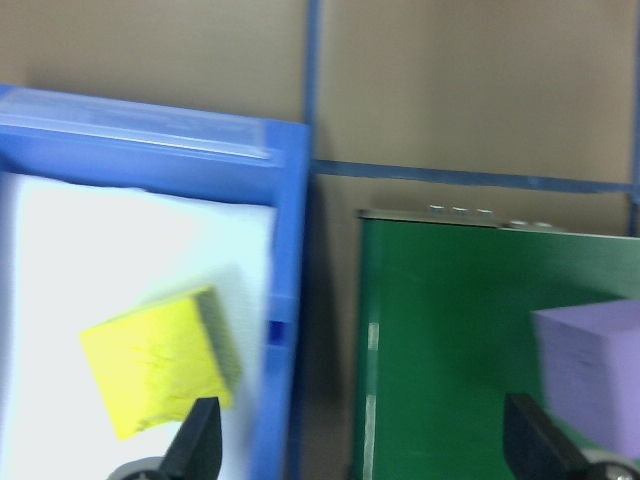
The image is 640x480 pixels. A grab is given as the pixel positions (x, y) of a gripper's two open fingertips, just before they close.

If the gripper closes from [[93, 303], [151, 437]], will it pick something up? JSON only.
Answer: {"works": true}

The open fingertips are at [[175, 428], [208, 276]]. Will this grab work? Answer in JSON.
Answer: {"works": true}

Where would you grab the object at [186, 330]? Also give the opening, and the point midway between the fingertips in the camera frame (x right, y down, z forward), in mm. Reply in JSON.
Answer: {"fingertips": [[169, 276], [174, 427]], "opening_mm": 86, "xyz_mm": [-86, 63, 261]}

